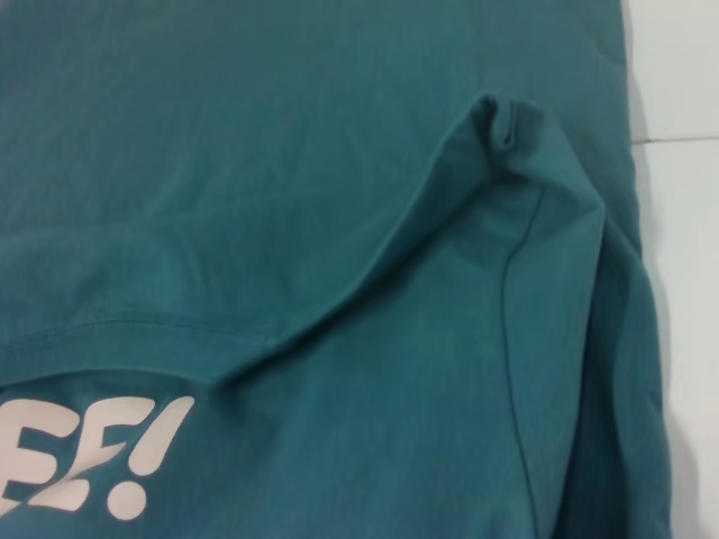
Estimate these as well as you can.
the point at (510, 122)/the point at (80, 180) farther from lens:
The point at (80, 180)
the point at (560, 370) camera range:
232 millimetres
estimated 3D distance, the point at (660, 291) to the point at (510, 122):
88 millimetres
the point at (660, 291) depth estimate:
247 millimetres
